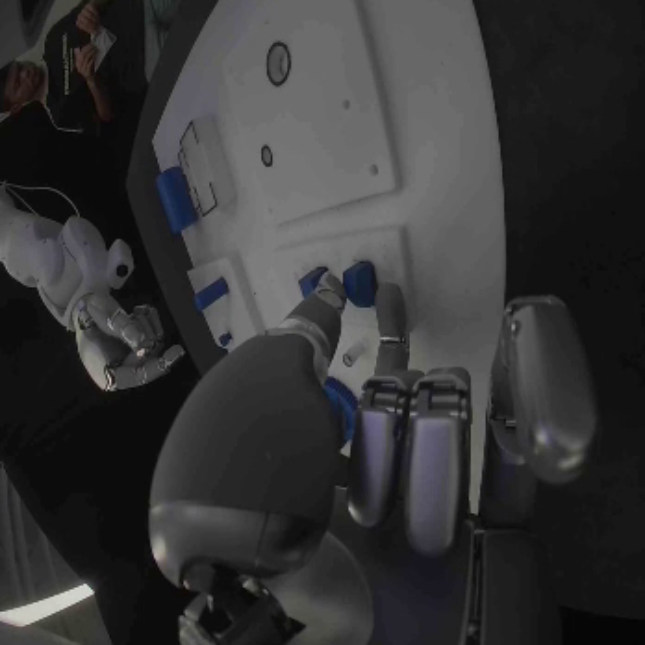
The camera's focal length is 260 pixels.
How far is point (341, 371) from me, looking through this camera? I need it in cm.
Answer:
The camera is 22cm from point (341, 371).
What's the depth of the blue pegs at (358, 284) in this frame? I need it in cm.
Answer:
I'd estimate 14cm.
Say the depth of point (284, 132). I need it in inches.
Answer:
6in, roughly.
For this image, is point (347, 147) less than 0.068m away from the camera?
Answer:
No.
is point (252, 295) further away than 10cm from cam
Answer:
Yes.
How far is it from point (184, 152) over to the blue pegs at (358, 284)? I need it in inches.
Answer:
8in or so.
